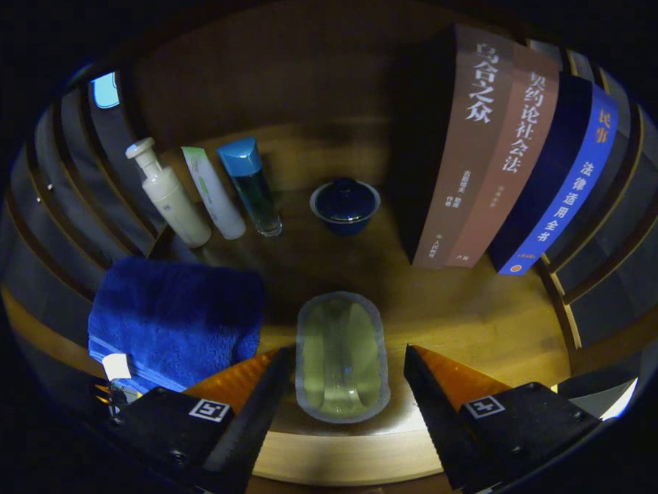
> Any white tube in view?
Yes
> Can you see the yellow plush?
No
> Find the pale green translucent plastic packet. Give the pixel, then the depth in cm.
(342, 358), 16 cm
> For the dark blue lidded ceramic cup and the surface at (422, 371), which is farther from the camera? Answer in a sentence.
That would be the dark blue lidded ceramic cup.
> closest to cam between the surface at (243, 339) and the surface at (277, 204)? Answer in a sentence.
The surface at (243, 339) is closer to the camera.
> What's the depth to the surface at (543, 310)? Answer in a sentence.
I'd say 18 cm.
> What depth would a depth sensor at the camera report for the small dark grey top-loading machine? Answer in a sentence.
I'd need a view that shows the small dark grey top-loading machine, and this one doesn't.
